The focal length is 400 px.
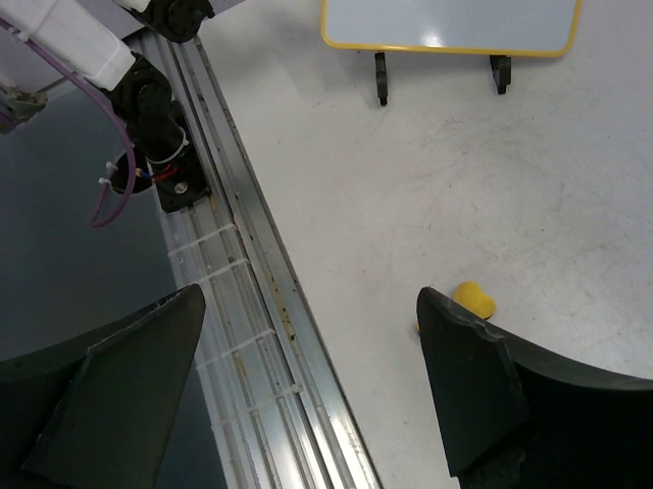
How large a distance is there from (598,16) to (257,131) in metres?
0.467

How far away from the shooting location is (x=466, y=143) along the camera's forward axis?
0.472 m

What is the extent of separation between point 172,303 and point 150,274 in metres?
0.420

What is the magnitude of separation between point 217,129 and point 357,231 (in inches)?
11.18

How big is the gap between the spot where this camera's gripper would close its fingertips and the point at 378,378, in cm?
26.5

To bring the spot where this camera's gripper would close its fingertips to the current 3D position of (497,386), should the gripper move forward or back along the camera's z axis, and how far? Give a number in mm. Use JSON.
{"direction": "back", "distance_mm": 68}

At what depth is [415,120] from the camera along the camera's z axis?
504 millimetres

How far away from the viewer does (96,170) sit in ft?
1.984

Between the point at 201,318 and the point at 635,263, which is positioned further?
the point at 635,263

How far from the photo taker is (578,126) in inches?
17.62

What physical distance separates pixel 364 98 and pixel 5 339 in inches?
22.47

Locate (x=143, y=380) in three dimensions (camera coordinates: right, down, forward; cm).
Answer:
(-4.7, 3.3, 10.2)

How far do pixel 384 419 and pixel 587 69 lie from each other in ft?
1.539

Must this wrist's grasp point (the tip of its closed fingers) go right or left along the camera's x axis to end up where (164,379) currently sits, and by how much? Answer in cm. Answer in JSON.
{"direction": "left", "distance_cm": 4.0}

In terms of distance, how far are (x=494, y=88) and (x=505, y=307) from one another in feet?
0.934

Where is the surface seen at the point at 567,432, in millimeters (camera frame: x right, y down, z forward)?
(36, 27, 58)

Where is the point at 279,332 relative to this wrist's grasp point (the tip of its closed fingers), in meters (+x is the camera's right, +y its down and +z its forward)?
(-0.046, 0.072, 0.284)

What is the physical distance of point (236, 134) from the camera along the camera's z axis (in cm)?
57.8

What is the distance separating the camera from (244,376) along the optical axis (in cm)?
42.1

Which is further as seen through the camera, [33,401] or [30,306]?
[30,306]

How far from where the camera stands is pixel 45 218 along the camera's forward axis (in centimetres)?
58.8

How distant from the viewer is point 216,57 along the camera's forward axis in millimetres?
656

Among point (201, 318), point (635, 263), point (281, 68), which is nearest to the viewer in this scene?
point (201, 318)

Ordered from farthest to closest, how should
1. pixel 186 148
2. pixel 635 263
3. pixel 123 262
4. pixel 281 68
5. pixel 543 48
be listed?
pixel 281 68 → pixel 186 148 → pixel 123 262 → pixel 543 48 → pixel 635 263

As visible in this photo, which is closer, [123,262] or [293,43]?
[123,262]

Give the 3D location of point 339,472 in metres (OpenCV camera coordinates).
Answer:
(0.011, 0.204, 0.364)

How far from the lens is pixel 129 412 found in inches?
3.71
